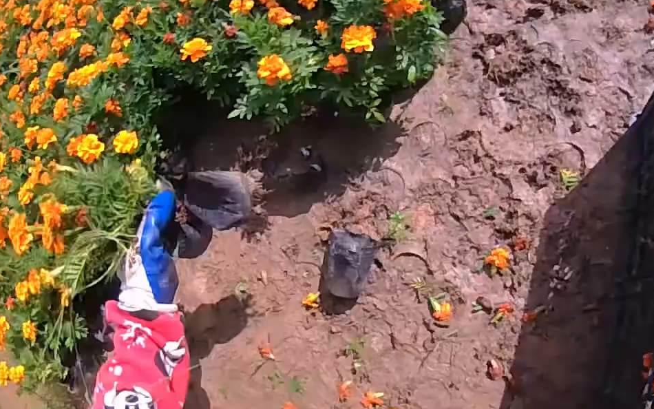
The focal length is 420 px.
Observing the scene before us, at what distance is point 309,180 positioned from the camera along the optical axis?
0.645 meters

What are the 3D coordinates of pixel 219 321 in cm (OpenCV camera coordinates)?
(-17.5, 18.0, 64.2)

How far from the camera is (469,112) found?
60.6 centimetres

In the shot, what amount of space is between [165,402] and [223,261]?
330mm

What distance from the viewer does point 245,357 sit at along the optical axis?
616 mm

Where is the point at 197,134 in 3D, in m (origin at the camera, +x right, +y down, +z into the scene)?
(-0.228, -0.125, 0.712)

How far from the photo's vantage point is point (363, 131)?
644mm

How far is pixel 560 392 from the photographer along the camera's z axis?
452 mm

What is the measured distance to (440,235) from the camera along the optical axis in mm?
576

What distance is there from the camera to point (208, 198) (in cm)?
41.2

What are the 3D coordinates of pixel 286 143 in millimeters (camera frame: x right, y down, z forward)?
(-64, -96, 658)

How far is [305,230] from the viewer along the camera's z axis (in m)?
0.642

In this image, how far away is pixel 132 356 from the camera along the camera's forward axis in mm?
350
